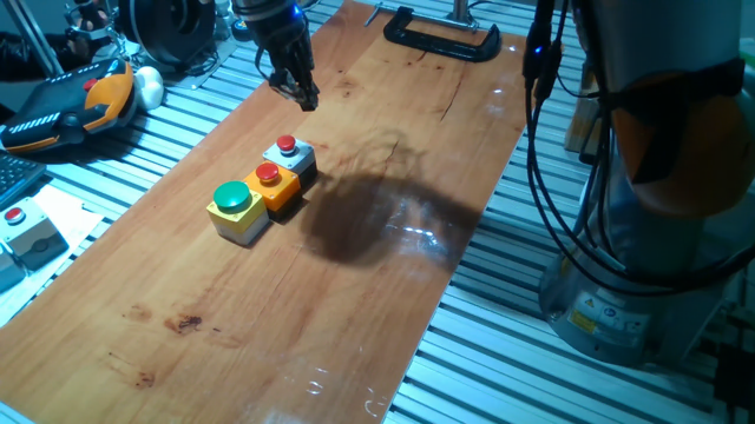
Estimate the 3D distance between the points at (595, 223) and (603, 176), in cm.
6.5
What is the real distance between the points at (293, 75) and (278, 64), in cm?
4.5
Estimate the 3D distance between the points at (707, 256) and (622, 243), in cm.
10.3
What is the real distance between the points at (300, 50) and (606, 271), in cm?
51.5
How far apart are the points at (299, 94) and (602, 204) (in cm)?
44.2
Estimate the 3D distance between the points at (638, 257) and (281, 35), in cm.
53.4
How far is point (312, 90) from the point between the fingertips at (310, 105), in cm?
2.7
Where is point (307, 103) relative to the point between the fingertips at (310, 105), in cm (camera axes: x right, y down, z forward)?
-0.2, 0.2, -2.7
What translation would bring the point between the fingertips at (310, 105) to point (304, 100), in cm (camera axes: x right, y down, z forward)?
-0.5, -0.1, -3.2
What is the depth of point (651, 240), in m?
0.66
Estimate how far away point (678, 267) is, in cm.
65.1
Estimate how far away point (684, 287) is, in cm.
66.8
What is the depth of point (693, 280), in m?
0.67
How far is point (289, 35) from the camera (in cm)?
72.8
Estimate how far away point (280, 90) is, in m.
0.77
